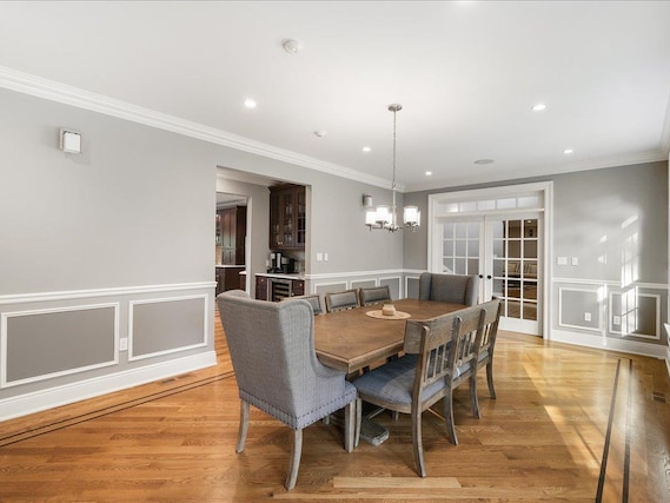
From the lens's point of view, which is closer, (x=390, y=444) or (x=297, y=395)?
(x=297, y=395)

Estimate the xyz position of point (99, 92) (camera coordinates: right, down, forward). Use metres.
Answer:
(-1.89, -1.27, 2.70)

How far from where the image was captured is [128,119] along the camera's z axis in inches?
117

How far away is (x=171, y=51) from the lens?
215cm

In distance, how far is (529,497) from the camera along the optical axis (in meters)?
1.77

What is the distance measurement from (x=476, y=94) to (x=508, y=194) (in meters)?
2.95

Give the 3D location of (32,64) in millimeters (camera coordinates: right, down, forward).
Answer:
(-2075, -1283, 2304)

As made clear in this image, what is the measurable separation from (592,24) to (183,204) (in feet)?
11.0

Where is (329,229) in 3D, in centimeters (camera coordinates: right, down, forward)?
(-9, -32, 492)

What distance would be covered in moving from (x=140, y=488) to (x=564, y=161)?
18.1 feet

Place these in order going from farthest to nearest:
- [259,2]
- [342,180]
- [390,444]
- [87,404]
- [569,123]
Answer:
1. [342,180]
2. [569,123]
3. [87,404]
4. [390,444]
5. [259,2]

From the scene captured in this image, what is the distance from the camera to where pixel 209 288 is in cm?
359

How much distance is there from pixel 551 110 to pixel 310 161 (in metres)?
2.70

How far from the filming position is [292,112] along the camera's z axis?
3.07 metres

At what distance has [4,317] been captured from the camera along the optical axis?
7.86 feet

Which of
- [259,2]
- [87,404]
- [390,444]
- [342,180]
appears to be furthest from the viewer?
[342,180]

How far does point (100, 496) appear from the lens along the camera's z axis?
1.70m

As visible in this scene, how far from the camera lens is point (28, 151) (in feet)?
8.16

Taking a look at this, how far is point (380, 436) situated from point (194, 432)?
1.25 m

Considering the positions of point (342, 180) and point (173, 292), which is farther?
point (342, 180)

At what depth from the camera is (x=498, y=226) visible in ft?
17.7

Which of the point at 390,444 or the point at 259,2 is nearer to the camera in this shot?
the point at 259,2

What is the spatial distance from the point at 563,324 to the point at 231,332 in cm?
470
